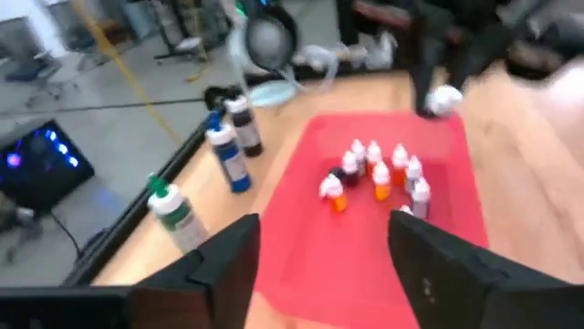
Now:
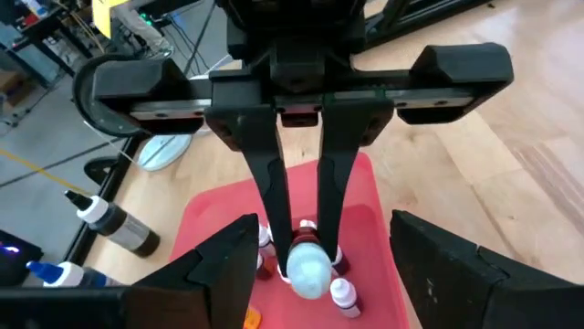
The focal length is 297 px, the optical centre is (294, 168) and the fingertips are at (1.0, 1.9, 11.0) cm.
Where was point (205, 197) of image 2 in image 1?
[325, 119]
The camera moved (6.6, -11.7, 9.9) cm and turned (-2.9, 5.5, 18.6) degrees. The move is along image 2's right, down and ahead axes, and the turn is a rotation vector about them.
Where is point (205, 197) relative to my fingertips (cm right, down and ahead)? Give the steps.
In image 1: (325, 119)
Lens distortion: small
Without the rotation = (325, 119) rotated by (2.9, -5.5, -18.6) degrees = (277, 101)
Disparity in y = 101 − 197 = -96 px
Pixels from centre = 101 − 168 = -67 px
Depth = (focal length × move down − pixels from centre × move ahead) / disparity = (297 × (-11.7) − (-67) × 9.9) / (-96) = (-3474.9 − (-663.3)) / (-96) = -2811.6 / (-96) = 29.3 cm
Right of the camera = (x − centre x) × depth / focal length = (205 − 294) × 29.3 / 297 = -8.8 cm
Down from the camera = (y − centre y) × depth / focal length = (197 − 168) × 29.3 / 297 = 2.9 cm
From the fingertips = (right, down, depth) − fingertips = (-8.8, 2.9, 29.3) − (1.0, 1.9, 11.0) = (-9.8, 1.0, 18.3) cm
Between the fingers? no
